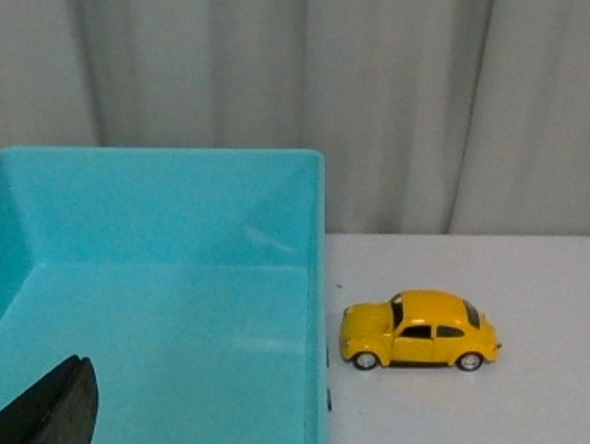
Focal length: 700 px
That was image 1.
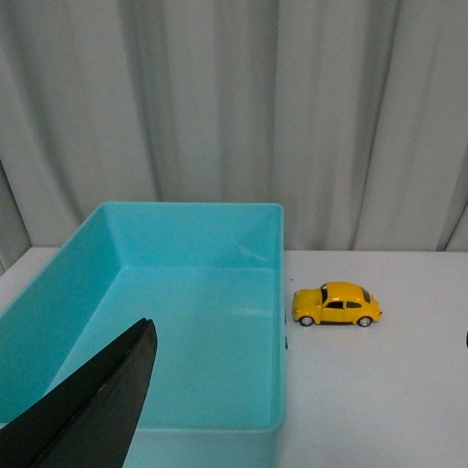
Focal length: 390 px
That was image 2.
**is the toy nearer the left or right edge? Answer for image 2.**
right

